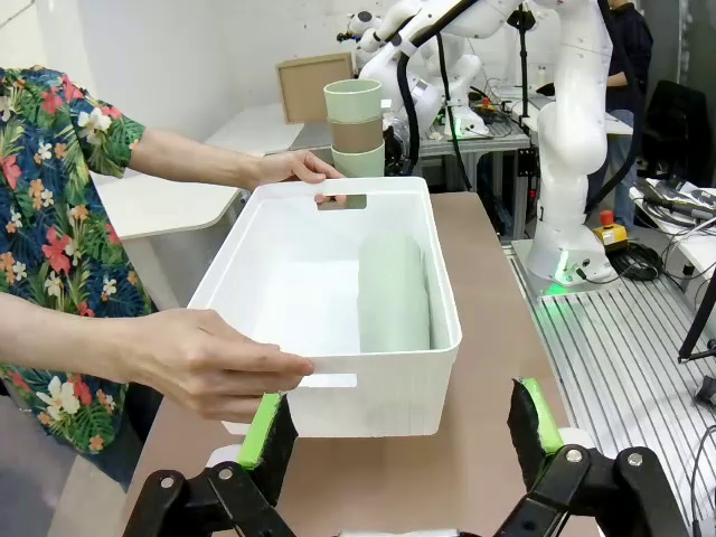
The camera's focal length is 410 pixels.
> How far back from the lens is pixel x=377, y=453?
Roughly 18.9 inches.
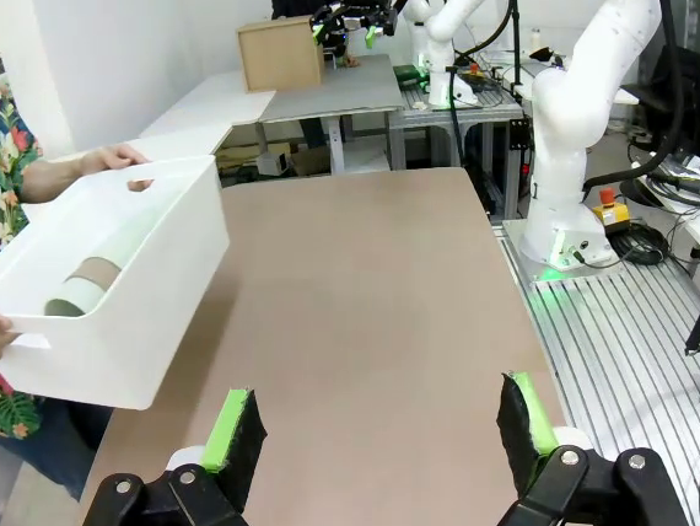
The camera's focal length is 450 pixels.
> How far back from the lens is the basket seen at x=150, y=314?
Roughly 17.1 inches.
